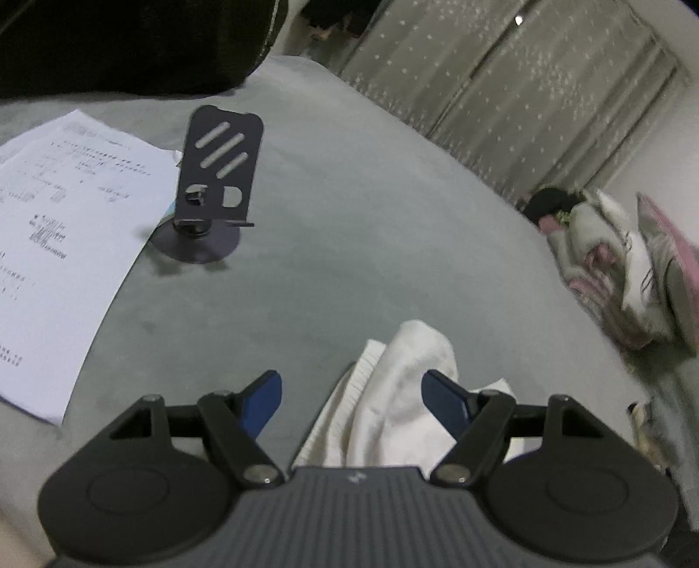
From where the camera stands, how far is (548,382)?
38.8cm

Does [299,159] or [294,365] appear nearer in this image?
[294,365]

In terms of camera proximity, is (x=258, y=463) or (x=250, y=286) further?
(x=250, y=286)

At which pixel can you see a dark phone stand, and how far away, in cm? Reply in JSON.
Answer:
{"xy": [214, 188], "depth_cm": 18.6}

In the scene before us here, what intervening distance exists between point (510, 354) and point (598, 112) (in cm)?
258.0

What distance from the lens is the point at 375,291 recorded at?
11.99 inches

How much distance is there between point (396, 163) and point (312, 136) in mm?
231

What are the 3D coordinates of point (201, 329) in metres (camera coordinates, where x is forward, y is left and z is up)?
(0.179, 0.095, -0.019)

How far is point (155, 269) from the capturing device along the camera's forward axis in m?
0.184

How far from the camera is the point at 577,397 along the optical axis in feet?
1.370

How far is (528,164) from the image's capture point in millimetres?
2081

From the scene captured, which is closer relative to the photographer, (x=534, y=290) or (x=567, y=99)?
(x=534, y=290)

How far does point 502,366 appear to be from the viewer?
344mm

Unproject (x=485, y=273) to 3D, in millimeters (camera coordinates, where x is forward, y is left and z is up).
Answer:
(515, -213, 43)

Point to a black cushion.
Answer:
(131, 44)

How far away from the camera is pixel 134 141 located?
0.244m

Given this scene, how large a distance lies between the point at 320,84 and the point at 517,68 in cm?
177.1

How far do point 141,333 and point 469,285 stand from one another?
402mm

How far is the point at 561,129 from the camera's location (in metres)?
1.848

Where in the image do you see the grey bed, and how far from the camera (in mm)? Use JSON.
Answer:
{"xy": [350, 219], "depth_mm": 376}

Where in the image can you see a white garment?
(393, 393)
